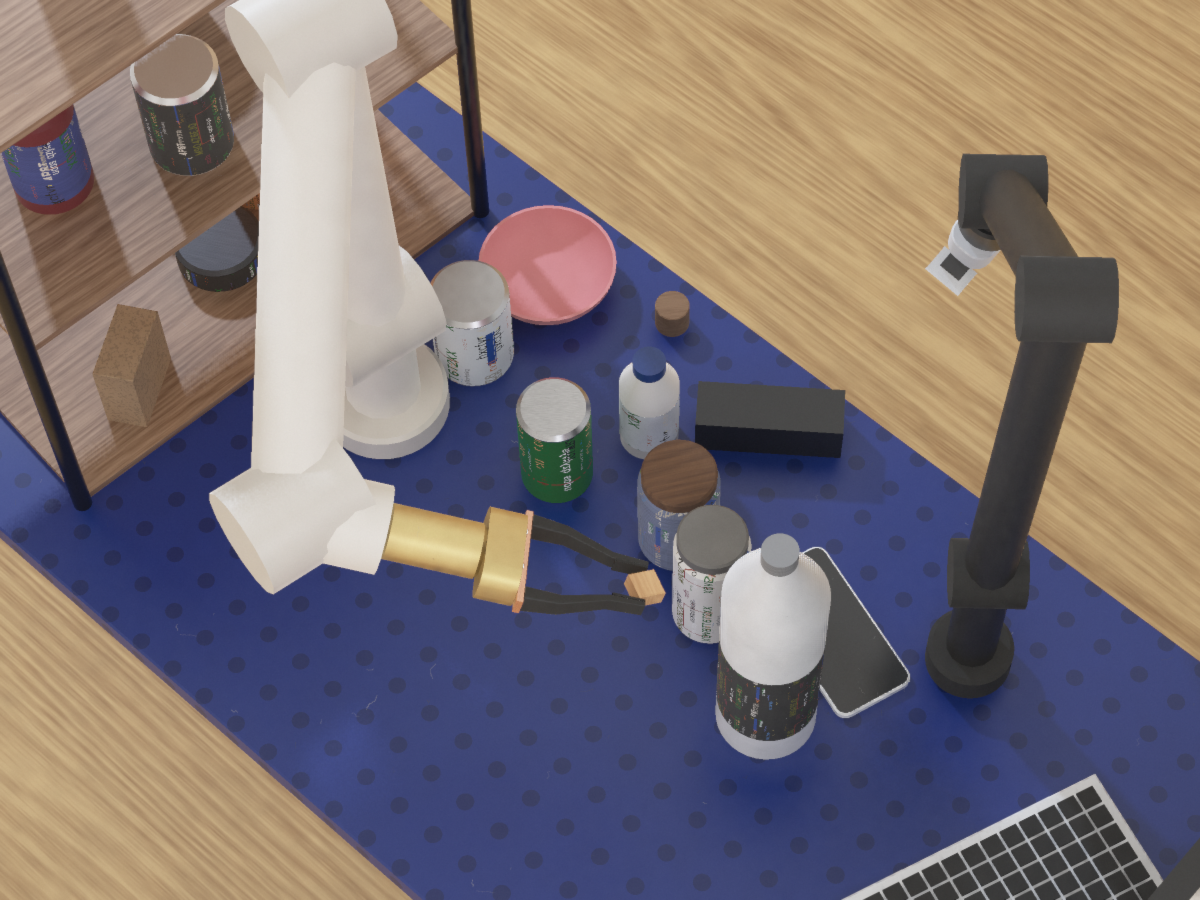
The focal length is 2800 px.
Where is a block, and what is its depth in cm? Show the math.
Location: (770, 419)
Edge pixels: (696, 414), (843, 424)
Size in pixels = √((843 - 696)² + (424 - 414)²) = 147 px
Real size ≈ 13.3 cm
Depth = focal length × real size / size in pixels = 2800 × 13.3 / 147 = 253.3 cm
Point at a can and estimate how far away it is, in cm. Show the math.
Location: (183, 106)
Edge pixels: (140, 116), (225, 95)
Size in pixels = √((225 - 140)² + (116 - 95)²) = 88 px
Real size ≈ 7.3 cm
Depth = focal length × real size / size in pixels = 2800 × 7.3 / 88 = 232.3 cm
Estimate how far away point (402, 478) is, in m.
2.573
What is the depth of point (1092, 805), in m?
2.388
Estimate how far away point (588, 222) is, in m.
2.669
